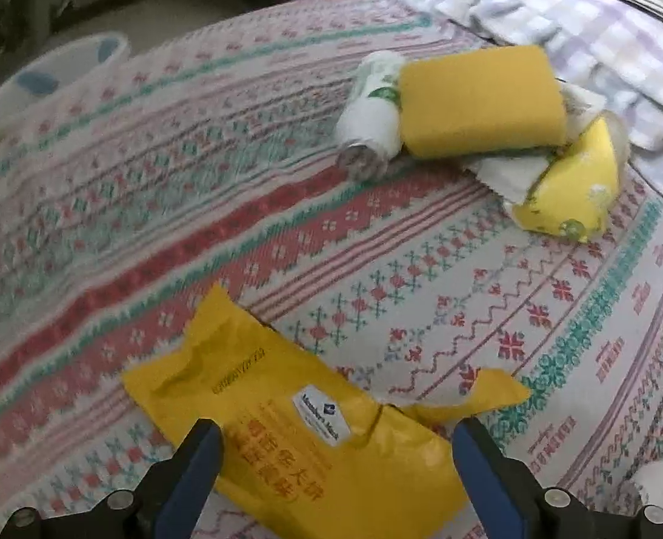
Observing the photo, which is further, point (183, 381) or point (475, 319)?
point (475, 319)

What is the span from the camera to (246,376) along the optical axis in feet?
0.40

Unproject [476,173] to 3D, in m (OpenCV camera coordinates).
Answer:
(0.080, -0.056, 0.196)

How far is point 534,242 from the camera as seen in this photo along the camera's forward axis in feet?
0.64

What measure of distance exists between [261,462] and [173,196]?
137 mm

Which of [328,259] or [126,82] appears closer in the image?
[328,259]

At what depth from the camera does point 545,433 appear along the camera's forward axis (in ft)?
0.44

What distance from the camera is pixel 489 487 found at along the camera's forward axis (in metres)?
0.07

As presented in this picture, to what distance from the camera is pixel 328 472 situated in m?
0.11

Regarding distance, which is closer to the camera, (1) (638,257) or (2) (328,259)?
(2) (328,259)

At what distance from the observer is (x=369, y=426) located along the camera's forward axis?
0.12 meters

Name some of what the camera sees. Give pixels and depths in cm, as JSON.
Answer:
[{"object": "crumpled yellow wrapper", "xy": [318, 446], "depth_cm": 11.2}, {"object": "patterned bedspread", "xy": [549, 336], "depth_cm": 16.2}]

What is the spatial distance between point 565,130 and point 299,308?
0.15m

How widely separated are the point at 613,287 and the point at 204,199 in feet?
0.80

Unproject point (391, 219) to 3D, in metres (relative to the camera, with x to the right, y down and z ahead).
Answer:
(0.030, -0.026, 0.187)

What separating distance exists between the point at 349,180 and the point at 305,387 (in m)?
0.12

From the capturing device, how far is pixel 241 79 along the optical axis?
0.806 ft

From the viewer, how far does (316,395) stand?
0.401 feet
